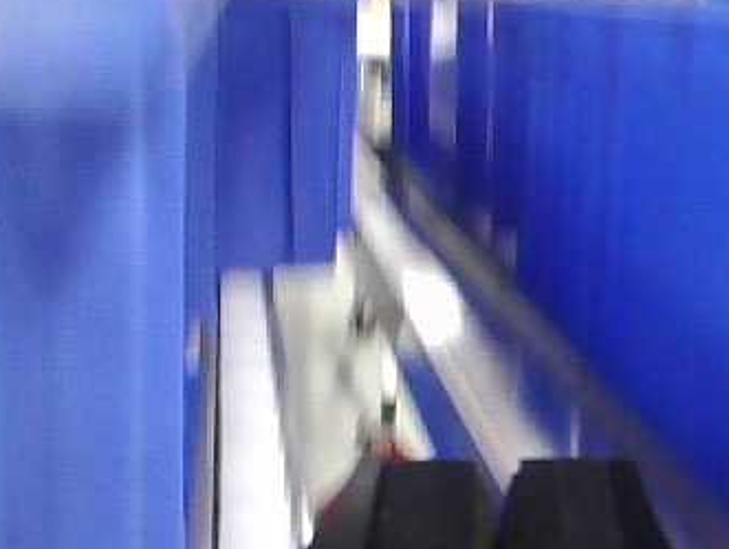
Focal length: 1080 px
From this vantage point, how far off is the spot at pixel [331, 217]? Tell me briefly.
Somewhere near 644 mm.
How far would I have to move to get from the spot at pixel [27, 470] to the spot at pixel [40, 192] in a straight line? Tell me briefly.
approx 52 mm
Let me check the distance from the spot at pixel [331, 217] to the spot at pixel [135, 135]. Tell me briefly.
Around 432 mm, point to point.
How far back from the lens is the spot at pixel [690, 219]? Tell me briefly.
Close to 384 mm.
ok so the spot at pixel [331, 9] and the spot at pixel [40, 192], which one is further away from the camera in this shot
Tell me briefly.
That's the spot at pixel [331, 9].
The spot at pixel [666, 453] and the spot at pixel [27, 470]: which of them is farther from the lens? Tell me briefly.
Probably the spot at pixel [666, 453].
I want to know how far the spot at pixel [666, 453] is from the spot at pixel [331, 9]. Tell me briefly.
About 325 mm.
